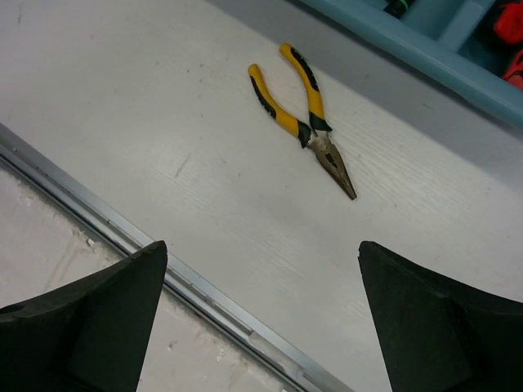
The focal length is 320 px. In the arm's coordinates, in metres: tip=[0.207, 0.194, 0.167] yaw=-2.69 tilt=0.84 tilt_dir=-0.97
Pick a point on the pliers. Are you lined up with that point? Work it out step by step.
Pliers: pixel (313, 139)
Spot straight below the gripper: (293, 219)
Offset right in the picture ≈ 0.021 m
Offset up in the picture ≈ 0.079 m
Picture right, in the arm's axes = (cos(yaw), sin(yaw)) = (cos(-2.69), sin(-2.69)) = (-0.900, -0.436)
Picture up, in the arm's axes = (-sin(yaw), cos(yaw)) = (0.436, -0.900)
Move = offset right * picture right + offset up * picture up = 0.021 * (-0.900, -0.436) + 0.079 * (0.436, -0.900) = (0.016, -0.080) m
Goal = tip + move = (0.207, 0.194) + (0.016, -0.080) = (0.223, 0.114) m
Length of the move = sqrt(0.016^2 + (-0.080)^2) = 0.082 m
Lined up (within 0.02 m)? 0.082 >= 0.02, so no
